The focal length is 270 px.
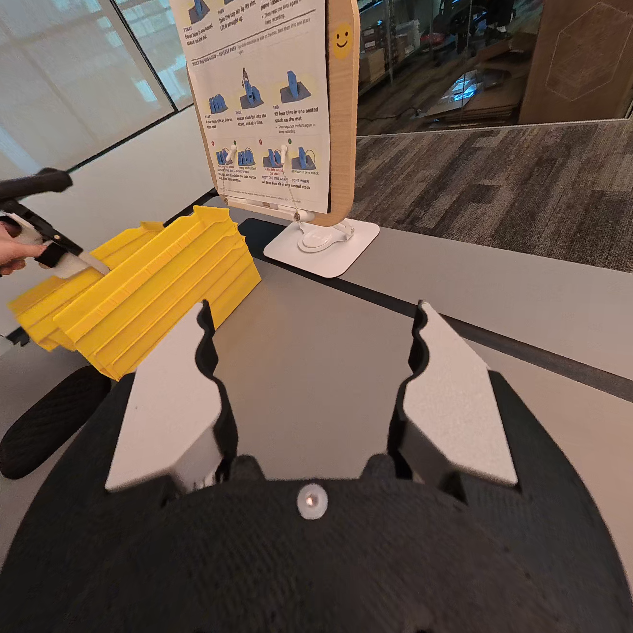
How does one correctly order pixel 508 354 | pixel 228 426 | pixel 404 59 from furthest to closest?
pixel 404 59 → pixel 508 354 → pixel 228 426

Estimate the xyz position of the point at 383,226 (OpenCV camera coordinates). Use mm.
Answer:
(438, -590, 1733)

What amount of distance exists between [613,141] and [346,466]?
246.2 cm

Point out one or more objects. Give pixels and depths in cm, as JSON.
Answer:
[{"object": "wooden board", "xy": [342, 103], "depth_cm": 28.4}, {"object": "grey tabletop", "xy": [308, 359], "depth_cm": 39.3}]

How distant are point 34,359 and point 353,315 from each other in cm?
73.3

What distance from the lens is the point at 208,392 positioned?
77 millimetres

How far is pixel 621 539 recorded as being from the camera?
207 mm

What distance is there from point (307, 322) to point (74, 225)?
2.925 meters

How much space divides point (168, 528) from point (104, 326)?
0.381 metres

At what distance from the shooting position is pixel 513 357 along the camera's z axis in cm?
31.2

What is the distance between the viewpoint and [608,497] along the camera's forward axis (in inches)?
8.76

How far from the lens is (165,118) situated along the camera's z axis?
8.379ft

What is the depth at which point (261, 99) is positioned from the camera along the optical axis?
35.1 cm

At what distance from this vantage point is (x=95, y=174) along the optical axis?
7.561ft

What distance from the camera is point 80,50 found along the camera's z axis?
205.2 cm

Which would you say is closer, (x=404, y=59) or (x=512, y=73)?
(x=512, y=73)

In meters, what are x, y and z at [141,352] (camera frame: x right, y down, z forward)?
(-0.254, 0.052, 0.386)

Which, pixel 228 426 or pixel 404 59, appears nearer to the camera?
pixel 228 426
